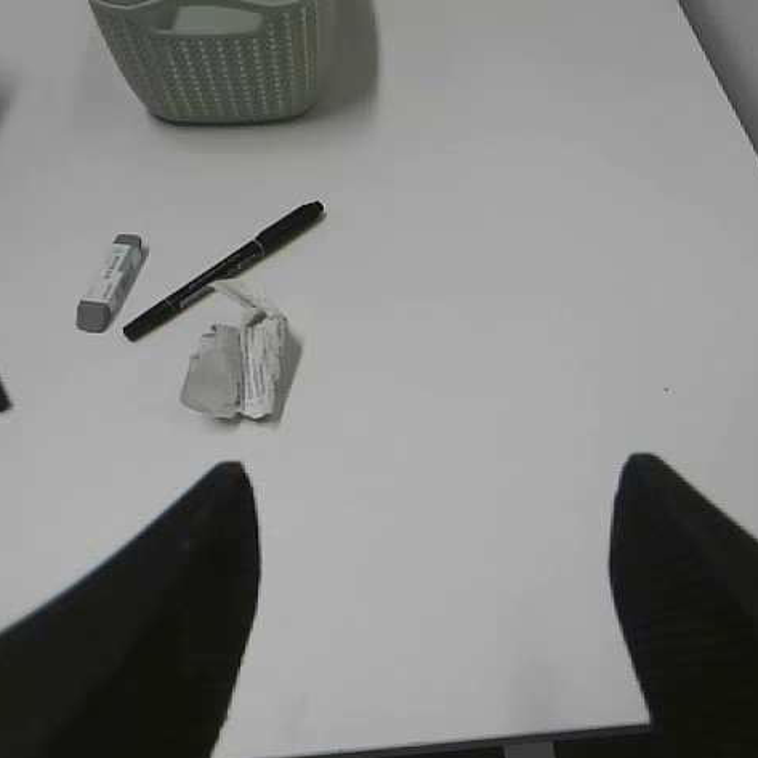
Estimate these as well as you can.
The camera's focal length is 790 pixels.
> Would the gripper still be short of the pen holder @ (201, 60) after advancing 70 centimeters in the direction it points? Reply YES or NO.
NO
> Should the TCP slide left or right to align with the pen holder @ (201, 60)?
Left
